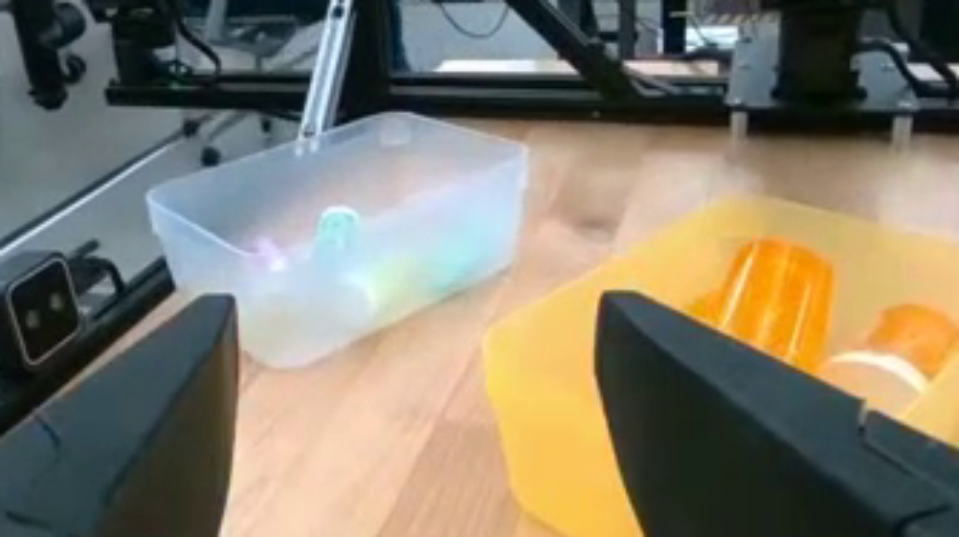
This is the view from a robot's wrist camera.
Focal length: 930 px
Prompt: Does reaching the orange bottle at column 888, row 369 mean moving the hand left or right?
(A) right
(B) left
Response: A

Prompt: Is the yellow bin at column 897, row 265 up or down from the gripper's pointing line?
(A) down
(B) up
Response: A

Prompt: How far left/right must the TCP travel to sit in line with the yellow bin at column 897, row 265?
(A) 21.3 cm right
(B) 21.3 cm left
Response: A

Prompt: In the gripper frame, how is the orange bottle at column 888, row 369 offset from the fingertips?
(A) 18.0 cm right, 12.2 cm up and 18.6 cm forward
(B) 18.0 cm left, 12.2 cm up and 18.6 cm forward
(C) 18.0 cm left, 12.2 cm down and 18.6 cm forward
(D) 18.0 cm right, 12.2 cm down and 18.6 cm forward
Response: D

